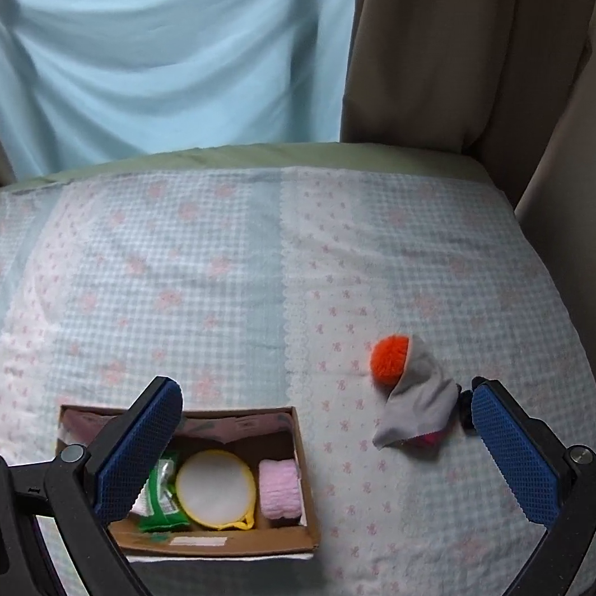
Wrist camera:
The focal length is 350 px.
**Question:** In a mirror-image copy of the picture, is the orange pom-pom farther left than the green packet at [158, 507]?
**Answer:** Yes.

**Question:** Which sits closer to the frame's left border: the orange pom-pom or the green packet at [158, 507]?
**Answer:** The green packet.

**Question:** Which side should I shove the grey cloth at [419, 406] from, right or left, so it slides out of the frame across the closer side edge?
**Answer:** Left.

